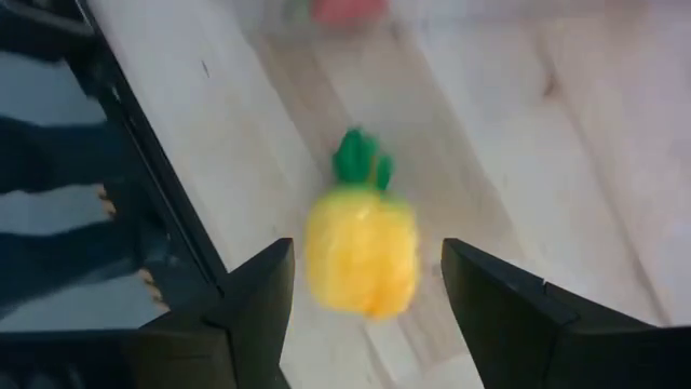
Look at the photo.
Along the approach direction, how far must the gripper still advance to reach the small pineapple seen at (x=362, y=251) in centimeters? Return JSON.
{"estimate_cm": 2.3}
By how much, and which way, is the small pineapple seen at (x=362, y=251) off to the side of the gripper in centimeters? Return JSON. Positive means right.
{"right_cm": -0.4}
